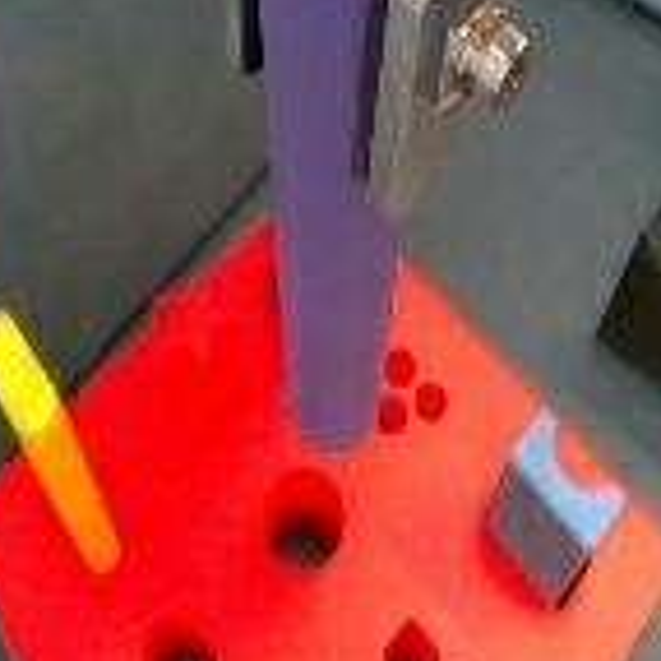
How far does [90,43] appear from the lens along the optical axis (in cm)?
39.2

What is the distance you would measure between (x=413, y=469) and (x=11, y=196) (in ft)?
0.762

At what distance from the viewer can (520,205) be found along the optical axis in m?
0.470

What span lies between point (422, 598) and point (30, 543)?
0.171 m

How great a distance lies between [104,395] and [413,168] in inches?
10.05

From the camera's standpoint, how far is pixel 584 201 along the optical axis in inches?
18.69

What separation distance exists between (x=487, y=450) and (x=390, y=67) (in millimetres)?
249

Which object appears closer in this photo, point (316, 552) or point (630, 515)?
point (630, 515)

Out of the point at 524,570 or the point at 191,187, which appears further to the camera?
the point at 191,187

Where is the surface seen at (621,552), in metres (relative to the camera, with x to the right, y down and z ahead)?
(0.126, 0.071, 0.328)

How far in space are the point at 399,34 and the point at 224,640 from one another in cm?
24.0

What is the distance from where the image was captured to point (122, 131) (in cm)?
40.6

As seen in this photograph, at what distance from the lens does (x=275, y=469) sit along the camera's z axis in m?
0.335

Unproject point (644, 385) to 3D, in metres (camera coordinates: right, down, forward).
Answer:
(0.176, 0.023, 0.420)

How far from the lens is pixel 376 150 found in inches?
5.00

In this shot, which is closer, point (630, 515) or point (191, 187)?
point (630, 515)

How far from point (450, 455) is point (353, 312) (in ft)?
0.579

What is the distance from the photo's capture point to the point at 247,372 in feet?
1.166

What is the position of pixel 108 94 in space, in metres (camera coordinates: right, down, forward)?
(-0.127, -0.101, 0.400)

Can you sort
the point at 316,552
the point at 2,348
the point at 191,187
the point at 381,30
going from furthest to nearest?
the point at 191,187 → the point at 316,552 → the point at 2,348 → the point at 381,30

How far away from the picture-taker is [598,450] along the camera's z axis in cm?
40.3

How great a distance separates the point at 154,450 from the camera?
0.337 m

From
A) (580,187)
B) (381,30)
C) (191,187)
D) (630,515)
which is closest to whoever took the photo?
(381,30)
